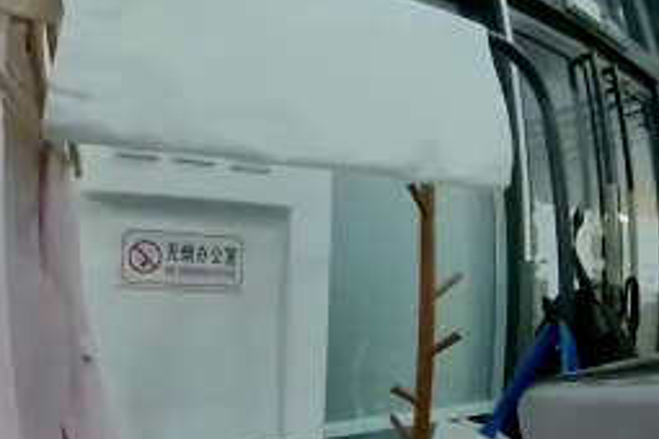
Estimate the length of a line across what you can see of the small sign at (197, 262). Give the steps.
Physical span ≈ 25.4 cm
Opposite edges: (120, 256), (244, 266)
Span in the image = √((244 − 120)² + (266 − 256)²) = 124 px
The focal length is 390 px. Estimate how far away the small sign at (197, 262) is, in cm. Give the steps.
Distance = focal length × physical span ÷ span in the image = 390 × 25.4 ÷ 124 = 79.9 cm
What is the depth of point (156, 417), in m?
0.753
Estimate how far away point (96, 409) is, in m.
0.538
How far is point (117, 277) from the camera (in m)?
0.746
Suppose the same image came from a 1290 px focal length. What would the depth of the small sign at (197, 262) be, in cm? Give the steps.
Distance = focal length × physical span ÷ span in the image = 1290 × 25.4 ÷ 124 = 264.2 cm
